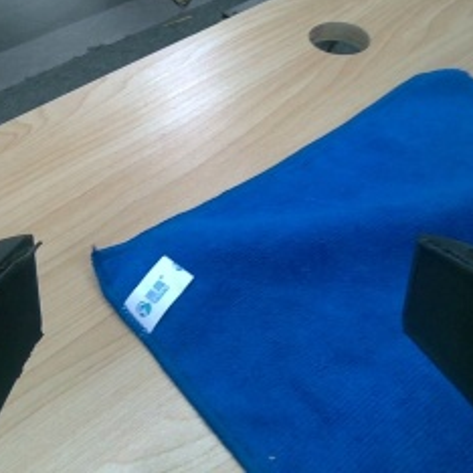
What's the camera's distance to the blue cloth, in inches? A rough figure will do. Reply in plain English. Seen from the camera, the blue cloth lies at a depth of 8 in.
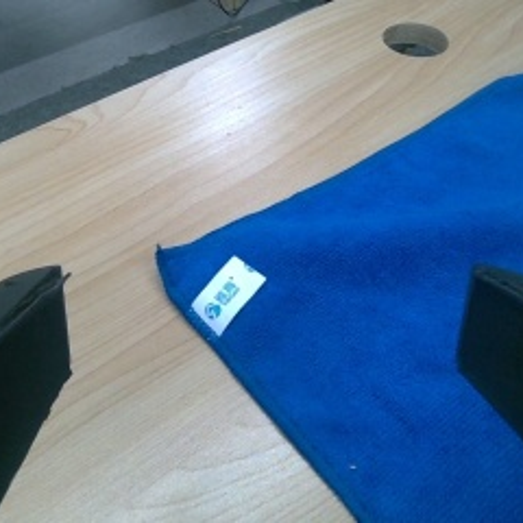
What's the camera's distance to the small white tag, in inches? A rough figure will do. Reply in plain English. Seen from the camera, the small white tag lies at a depth of 9 in.
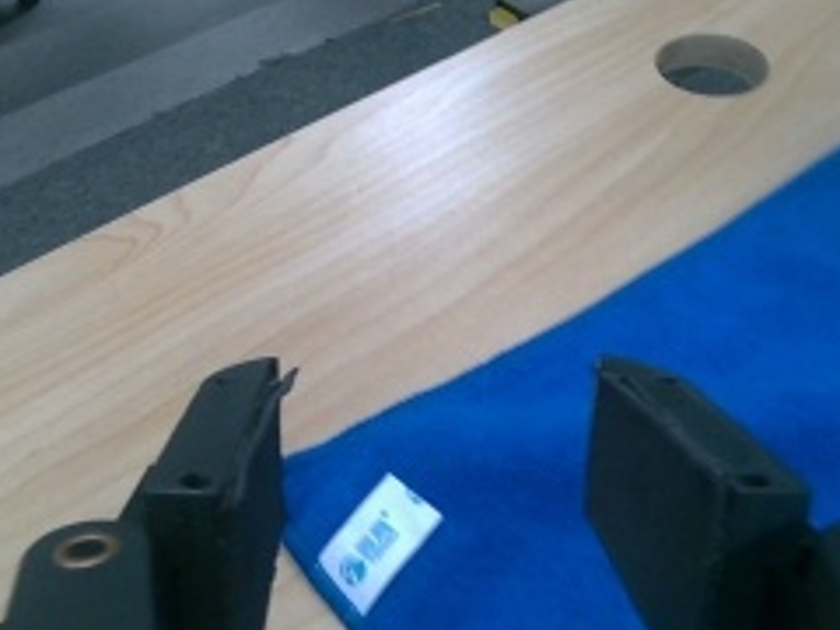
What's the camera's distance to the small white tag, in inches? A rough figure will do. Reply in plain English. Seen from the camera, the small white tag lies at a depth of 9 in.
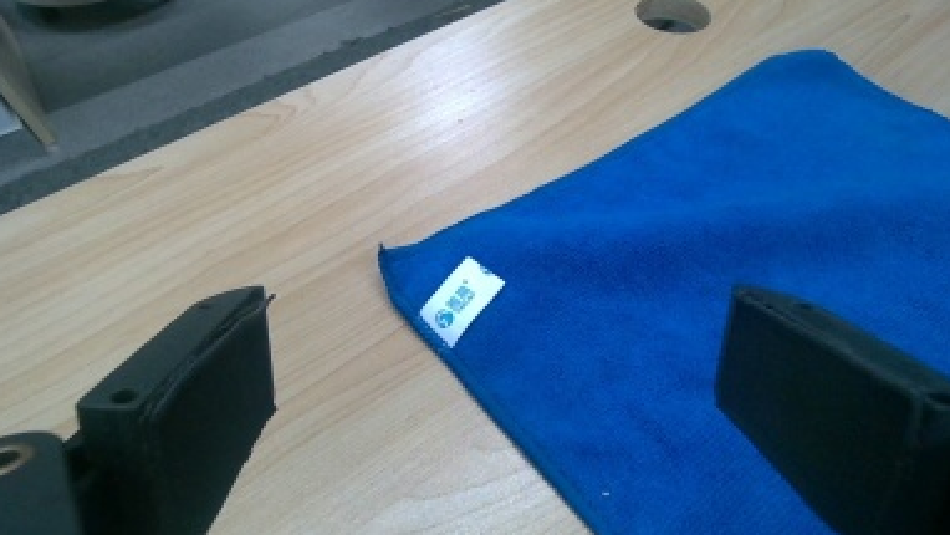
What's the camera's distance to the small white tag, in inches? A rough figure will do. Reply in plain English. Seen from the camera, the small white tag lies at a depth of 9 in.
